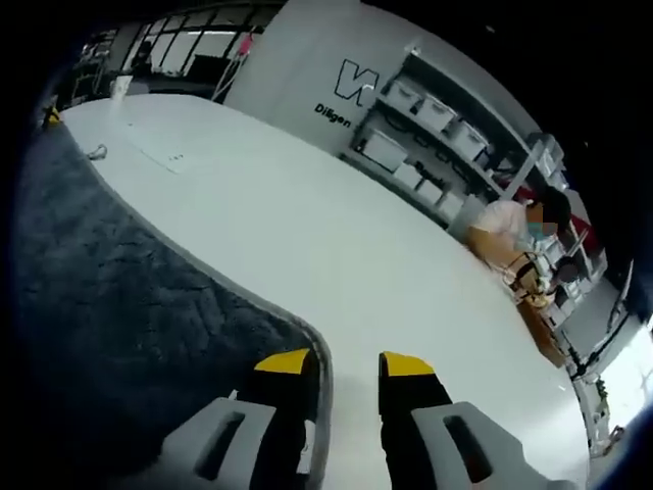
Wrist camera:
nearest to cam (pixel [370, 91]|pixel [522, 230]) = Pixel [522, 230]
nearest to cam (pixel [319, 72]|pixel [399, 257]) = Pixel [399, 257]
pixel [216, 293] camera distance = 121 millimeters
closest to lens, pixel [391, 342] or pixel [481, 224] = Pixel [391, 342]
